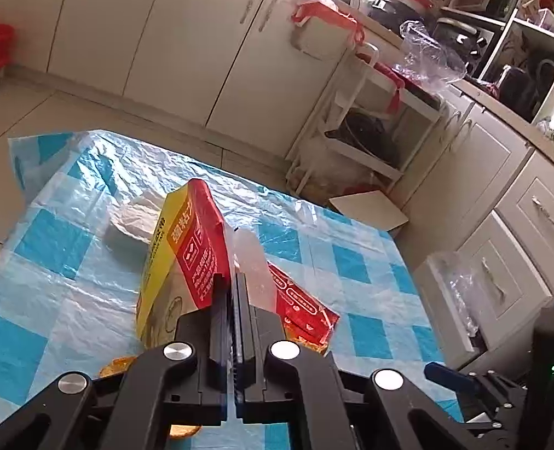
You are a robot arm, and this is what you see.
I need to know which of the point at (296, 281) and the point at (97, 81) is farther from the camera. Looks like the point at (97, 81).
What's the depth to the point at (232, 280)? It's 114 mm away.
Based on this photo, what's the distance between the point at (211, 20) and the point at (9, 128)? I'd say 827 mm.
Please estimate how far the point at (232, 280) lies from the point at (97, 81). About 1377 mm, straight-line.
